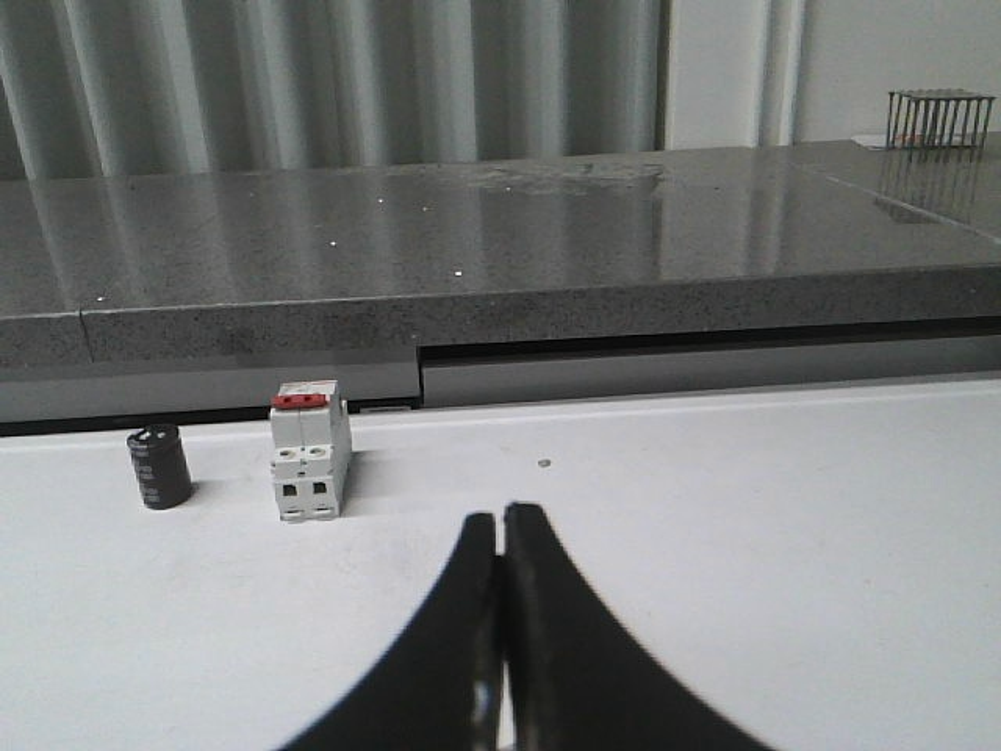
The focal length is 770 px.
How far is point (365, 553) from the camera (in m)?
0.435
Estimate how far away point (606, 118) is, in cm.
106.8
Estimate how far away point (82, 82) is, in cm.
101.0
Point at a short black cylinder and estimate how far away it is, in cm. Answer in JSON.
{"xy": [154, 446], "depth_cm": 47.0}
